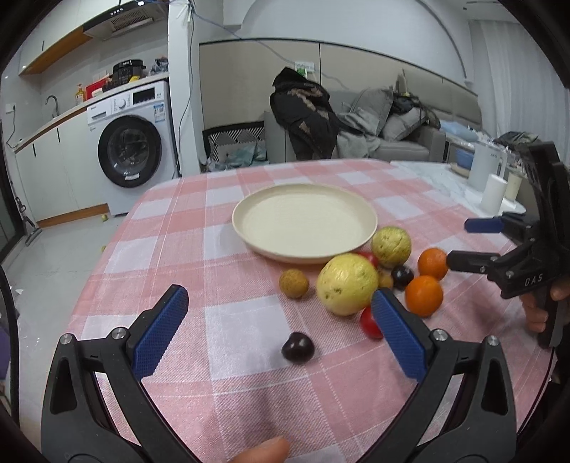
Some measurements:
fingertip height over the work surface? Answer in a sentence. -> To bring its tips level with the work surface, the hand must descend 2.8 in.
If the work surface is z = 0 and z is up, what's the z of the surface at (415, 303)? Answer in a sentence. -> Relative to the work surface, the height of the surface at (415, 303) is 0.7 in.
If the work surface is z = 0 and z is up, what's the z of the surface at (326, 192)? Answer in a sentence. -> Measured up from the work surface, the surface at (326, 192) is at 0.7 in.
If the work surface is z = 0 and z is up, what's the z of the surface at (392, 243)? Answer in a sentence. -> The surface at (392, 243) is 1.6 in above the work surface.
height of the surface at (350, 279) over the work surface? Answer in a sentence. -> The surface at (350, 279) is 1.9 in above the work surface.
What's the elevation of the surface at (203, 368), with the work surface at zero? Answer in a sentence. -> Measured up from the work surface, the surface at (203, 368) is at 0.0 in.
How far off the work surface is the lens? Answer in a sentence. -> The camera is 6.7 in above the work surface.
